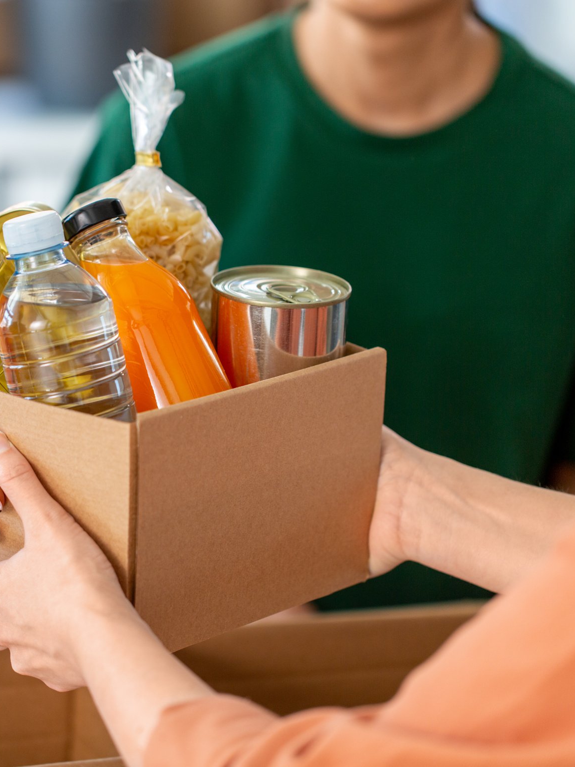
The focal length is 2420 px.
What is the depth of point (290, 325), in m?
1.249
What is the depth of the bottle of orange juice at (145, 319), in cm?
122.1
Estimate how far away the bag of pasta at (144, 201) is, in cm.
130.5
